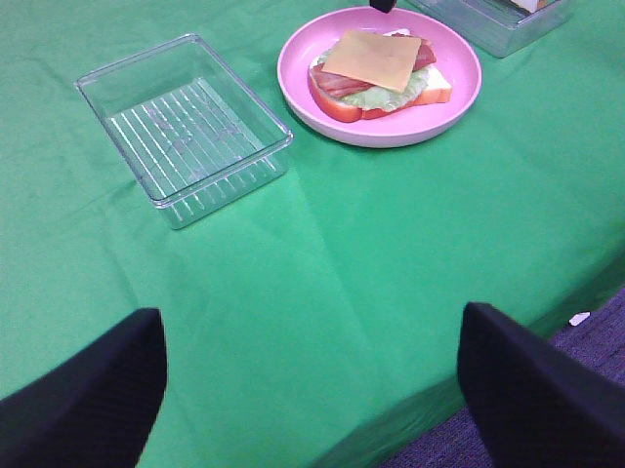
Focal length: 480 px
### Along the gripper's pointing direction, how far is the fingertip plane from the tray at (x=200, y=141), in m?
0.380 metres

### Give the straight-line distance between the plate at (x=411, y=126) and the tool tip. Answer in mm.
400 millimetres

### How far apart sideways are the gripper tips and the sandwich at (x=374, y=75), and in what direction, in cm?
right: 7.1 centimetres

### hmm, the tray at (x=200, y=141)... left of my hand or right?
left

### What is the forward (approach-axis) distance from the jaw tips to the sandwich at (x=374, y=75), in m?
0.408 metres

